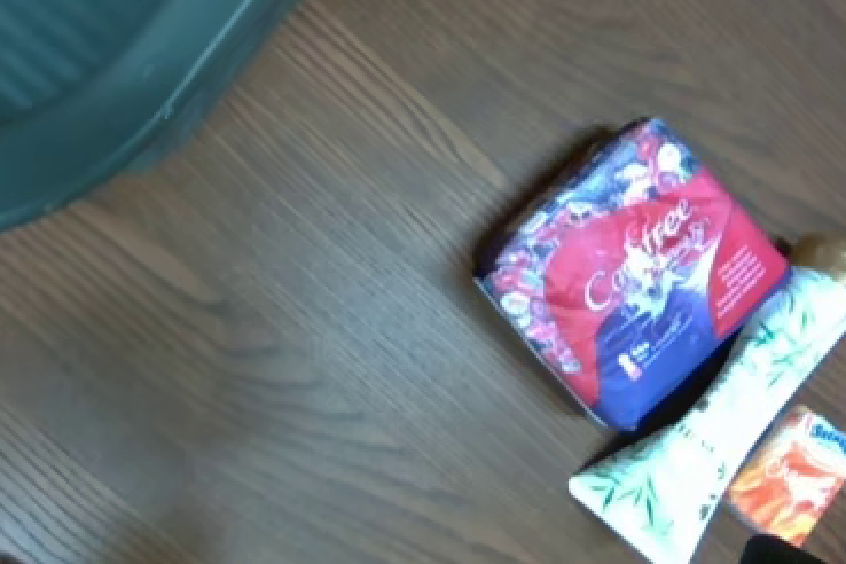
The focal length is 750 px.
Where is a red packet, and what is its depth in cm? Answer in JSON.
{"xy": [787, 484], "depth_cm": 42.6}
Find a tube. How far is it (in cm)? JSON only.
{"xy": [654, 487], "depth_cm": 40.4}
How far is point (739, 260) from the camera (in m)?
0.391
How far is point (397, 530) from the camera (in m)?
0.432
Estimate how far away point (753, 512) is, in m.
0.427
